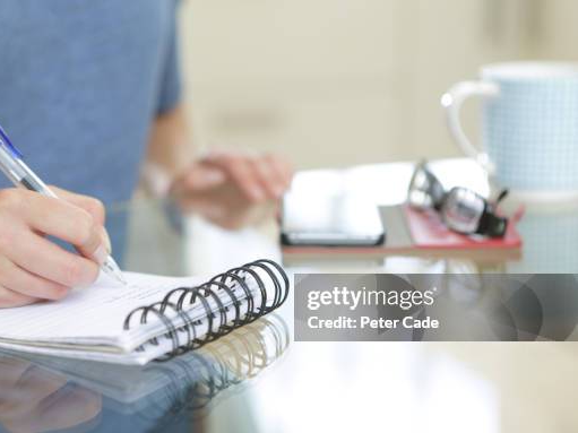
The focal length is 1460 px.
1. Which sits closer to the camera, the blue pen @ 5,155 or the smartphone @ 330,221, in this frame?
The blue pen
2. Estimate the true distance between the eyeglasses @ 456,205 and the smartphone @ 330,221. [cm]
Around 9.4 cm
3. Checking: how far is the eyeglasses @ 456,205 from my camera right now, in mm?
Around 988 mm
